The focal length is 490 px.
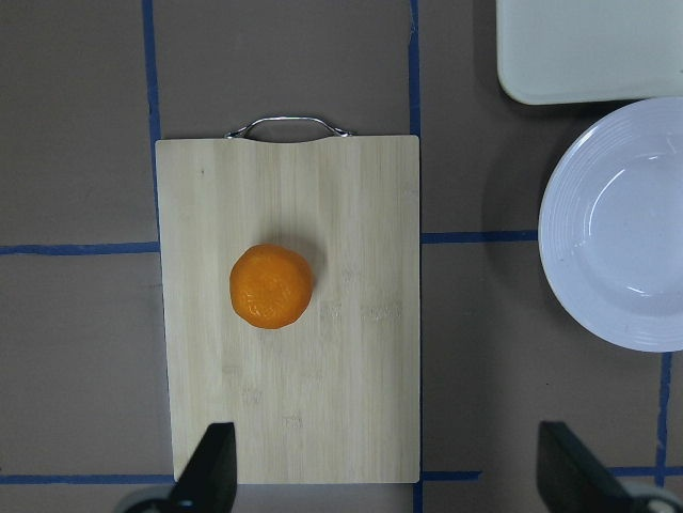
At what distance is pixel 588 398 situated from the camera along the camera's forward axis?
1.570 feet

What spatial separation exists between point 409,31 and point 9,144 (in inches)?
15.48

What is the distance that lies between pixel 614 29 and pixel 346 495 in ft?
1.656

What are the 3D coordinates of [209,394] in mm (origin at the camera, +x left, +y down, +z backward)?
(130, 131, -477)

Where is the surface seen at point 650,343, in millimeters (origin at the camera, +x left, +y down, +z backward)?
(-276, 77, -446)

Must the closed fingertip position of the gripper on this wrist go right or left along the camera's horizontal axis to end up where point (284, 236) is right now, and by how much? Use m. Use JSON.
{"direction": "left", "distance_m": 0.068}

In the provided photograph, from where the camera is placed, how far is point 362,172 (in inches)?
17.87

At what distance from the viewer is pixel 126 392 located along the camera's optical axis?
493 millimetres

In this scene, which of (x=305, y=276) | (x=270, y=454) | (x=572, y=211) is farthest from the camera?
(x=270, y=454)

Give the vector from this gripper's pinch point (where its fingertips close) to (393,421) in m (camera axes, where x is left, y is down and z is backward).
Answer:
(-0.034, 0.099, -0.314)

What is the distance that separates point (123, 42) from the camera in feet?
1.508

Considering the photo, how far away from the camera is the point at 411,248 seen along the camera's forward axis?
45.9 cm

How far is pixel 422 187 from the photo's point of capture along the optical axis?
46.4cm

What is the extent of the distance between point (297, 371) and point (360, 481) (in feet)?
0.406

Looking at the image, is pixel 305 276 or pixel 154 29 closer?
pixel 305 276

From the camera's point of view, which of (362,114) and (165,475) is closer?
(362,114)

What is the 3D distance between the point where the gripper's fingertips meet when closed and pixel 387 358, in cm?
31.3

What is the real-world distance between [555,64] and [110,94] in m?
0.411

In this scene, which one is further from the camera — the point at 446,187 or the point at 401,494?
the point at 401,494

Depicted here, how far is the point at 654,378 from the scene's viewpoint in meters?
0.475

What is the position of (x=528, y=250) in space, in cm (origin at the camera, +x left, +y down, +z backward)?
(-17.4, -0.7, -46.7)

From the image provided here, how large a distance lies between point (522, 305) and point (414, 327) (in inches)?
4.17

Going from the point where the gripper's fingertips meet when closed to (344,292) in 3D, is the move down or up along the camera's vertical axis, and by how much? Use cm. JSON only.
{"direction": "up", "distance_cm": 2.6}

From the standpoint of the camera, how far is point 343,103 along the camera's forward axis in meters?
0.459

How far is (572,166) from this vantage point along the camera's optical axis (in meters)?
0.427

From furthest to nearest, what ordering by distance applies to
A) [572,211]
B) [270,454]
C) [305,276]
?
1. [270,454]
2. [572,211]
3. [305,276]

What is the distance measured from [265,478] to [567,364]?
312mm
